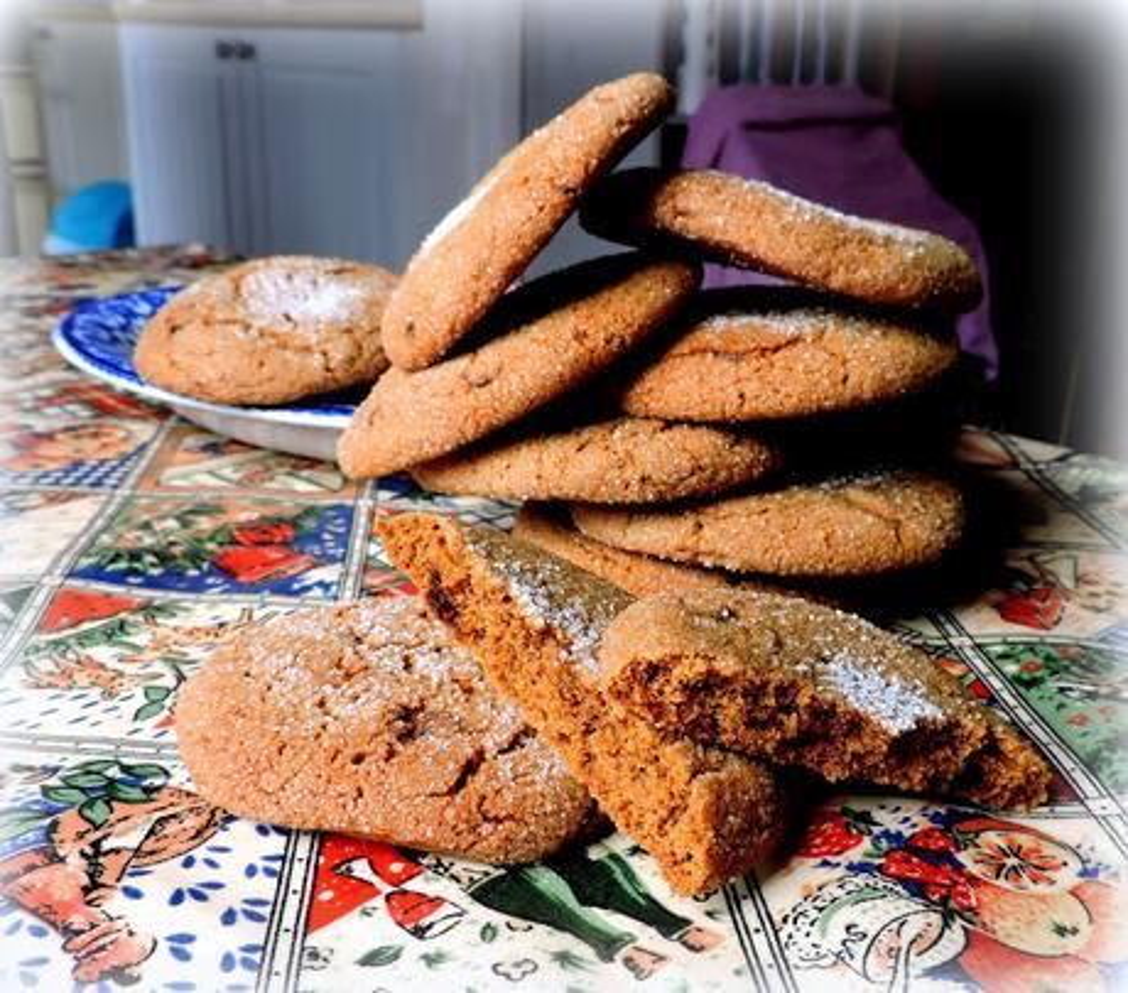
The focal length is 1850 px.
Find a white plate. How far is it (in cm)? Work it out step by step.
Position in the image: (114, 366)
Opposite edges: (62, 319), (334, 447)
Apparent size = √((334 − 62)² + (447 − 319)²) = 301 px
Real size ≈ 9.0 cm
Depth = focal length × real size / apparent size = 1850 × 9.0 / 301 = 55.3 cm
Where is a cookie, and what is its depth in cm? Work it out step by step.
Position in the image: (815, 695)
Opposite edges: (609, 631), (1050, 773)
Apparent size = √((1050 − 609)² + (773 − 631)²) = 463 px
Real size ≈ 8.5 cm
Depth = focal length × real size / apparent size = 1850 × 8.5 / 463 = 34.0 cm
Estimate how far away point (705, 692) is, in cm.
32.8
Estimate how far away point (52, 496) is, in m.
0.50
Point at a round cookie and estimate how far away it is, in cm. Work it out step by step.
Position in the image: (373, 736)
Opposite edges: (187, 682), (594, 810)
Apparent size = √((594 − 187)² + (810 − 682)²) = 427 px
Real size ≈ 8.0 cm
Depth = focal length × real size / apparent size = 1850 × 8.0 / 427 = 34.7 cm
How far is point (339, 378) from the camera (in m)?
0.52
